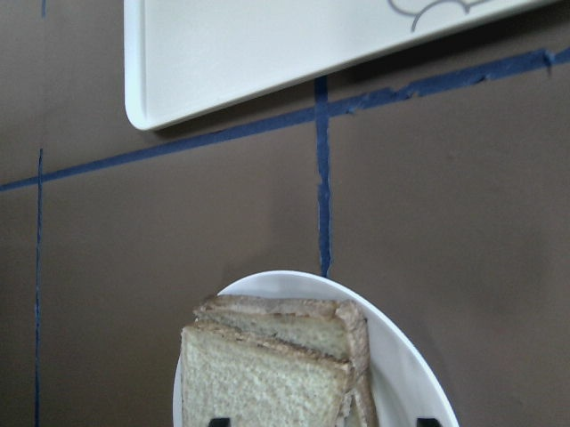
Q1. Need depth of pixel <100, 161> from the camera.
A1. 43.1 cm.

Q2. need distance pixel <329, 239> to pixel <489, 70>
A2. 13.2 cm.

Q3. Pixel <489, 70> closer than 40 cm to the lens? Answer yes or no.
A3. Yes.

